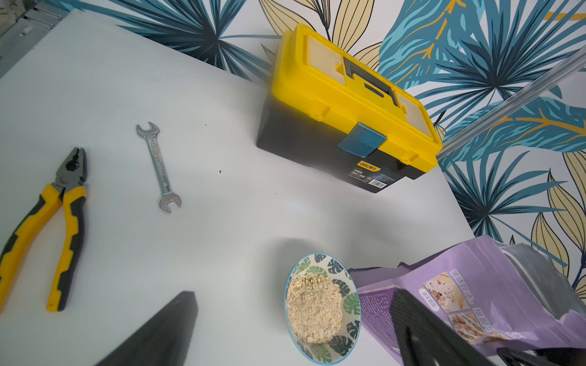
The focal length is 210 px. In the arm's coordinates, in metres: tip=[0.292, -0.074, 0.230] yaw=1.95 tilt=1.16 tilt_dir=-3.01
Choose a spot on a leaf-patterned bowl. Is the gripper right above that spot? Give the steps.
Leaf-patterned bowl: pixel (326, 353)
Spot straight below the gripper: (206, 323)
Error right in the picture ≈ 0.146 m
Error up in the picture ≈ -0.029 m
Picture right, in the arm's axes = (cos(yaw), sin(yaw)) = (cos(1.95), sin(1.95)) = (-0.370, 0.929)
Picture up, in the arm's axes = (-sin(yaw), cos(yaw)) = (-0.929, -0.370)
Move = error right × picture right + error up × picture up = 0.146 × (-0.370, 0.929) + (-0.029) × (-0.929, -0.370) = (-0.027, 0.146) m
Goal = tip + move = (0.292, -0.074) + (-0.027, 0.146) = (0.265, 0.072) m
Length of the move = √((-0.027)² + 0.146²) = 0.148 m
Lined up (within 0.02 m)? 0.148 ≥ 0.02, so no
